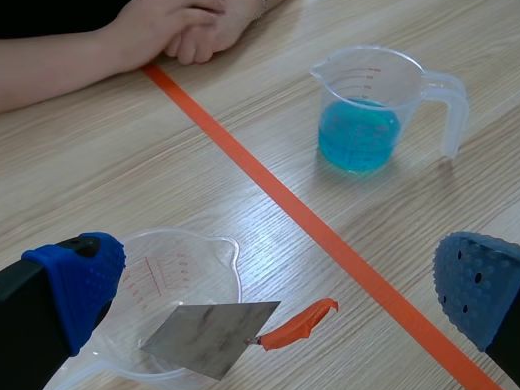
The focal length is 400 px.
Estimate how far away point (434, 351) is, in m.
0.288
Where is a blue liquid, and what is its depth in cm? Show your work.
Position in the image: (357, 137)
Edge pixels: (319, 131), (395, 143)
Apparent size = √((395 - 319)² + (143 - 131)²) = 77 px
True size ≈ 7.1 cm
Distance = focal length · true size / apparent size = 400 · 7.1 / 77 = 36.9 cm
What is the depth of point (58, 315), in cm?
8.7
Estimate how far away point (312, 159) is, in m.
0.398
